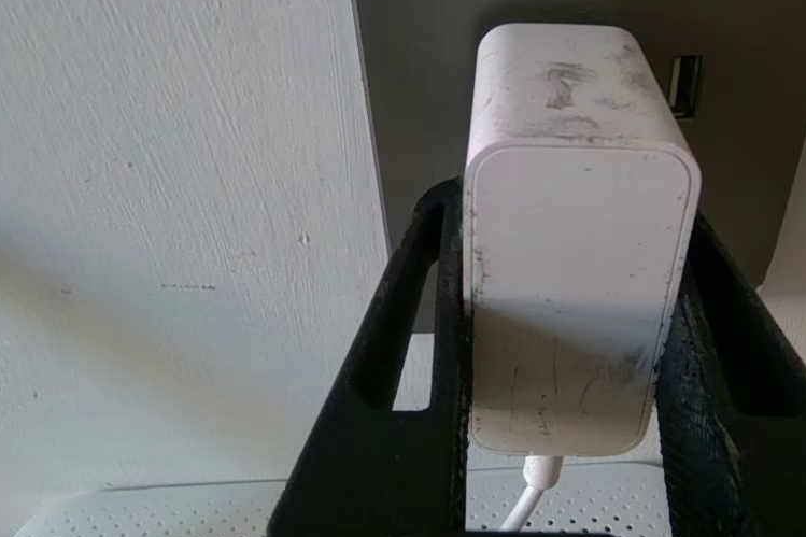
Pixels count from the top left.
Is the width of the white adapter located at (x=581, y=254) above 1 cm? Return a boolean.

True

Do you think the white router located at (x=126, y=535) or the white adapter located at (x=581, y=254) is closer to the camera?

The white adapter is closest.

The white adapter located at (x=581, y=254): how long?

around 7.3 cm

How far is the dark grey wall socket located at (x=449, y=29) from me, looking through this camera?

12.8 cm or so.

